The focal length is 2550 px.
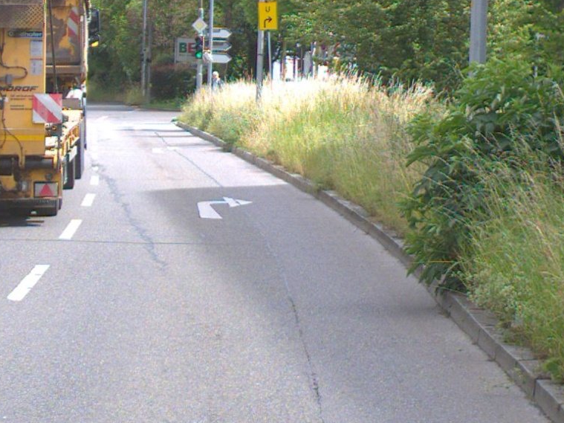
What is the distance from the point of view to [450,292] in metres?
17.9

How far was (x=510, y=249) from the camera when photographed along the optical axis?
14.4 m

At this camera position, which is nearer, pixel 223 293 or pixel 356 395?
pixel 356 395

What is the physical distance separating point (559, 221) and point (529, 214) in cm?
153

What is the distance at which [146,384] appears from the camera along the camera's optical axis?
13.0 m

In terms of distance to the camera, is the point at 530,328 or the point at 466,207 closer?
the point at 530,328

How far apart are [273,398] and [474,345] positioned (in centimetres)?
248

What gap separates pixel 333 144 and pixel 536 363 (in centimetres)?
2333

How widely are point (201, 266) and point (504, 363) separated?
21.7 ft

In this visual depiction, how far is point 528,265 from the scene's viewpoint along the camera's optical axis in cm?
1390

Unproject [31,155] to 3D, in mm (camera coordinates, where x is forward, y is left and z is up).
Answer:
(24224, 2389, 528)

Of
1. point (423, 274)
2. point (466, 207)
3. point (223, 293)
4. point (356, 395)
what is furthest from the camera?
point (423, 274)

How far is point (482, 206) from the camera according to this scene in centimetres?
1619

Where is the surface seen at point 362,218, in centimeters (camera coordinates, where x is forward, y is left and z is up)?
(2662, -83, -8)

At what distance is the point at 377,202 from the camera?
2758cm

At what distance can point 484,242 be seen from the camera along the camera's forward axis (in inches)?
631

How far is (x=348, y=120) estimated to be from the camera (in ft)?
128

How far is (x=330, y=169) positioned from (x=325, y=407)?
22519 mm

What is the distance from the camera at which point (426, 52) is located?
56.9m

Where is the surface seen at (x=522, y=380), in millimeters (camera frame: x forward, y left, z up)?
(12944, -1213, -852)

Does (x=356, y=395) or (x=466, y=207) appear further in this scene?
(x=466, y=207)

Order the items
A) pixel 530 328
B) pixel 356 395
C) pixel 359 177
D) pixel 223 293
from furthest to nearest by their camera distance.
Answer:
pixel 359 177
pixel 223 293
pixel 530 328
pixel 356 395

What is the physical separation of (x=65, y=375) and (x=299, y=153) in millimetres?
26549
